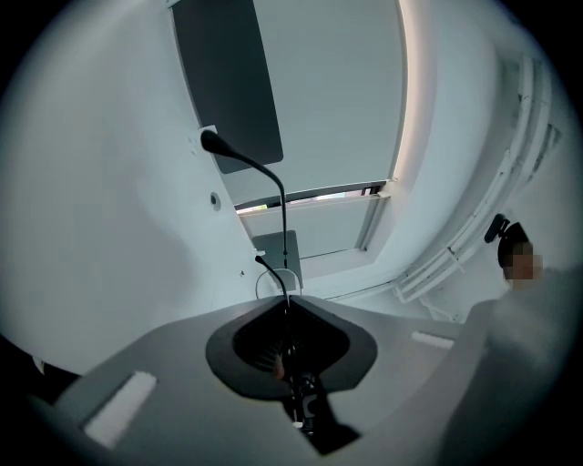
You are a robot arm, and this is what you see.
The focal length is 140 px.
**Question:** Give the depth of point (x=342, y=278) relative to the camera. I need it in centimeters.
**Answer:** about 153.2 centimeters

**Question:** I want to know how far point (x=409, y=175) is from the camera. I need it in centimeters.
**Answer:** about 67.7 centimeters

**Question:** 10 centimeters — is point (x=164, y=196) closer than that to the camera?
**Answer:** no

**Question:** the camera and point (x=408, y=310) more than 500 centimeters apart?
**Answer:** no

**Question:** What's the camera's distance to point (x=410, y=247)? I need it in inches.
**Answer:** about 49.9 inches

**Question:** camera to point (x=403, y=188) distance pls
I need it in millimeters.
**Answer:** about 766 millimeters

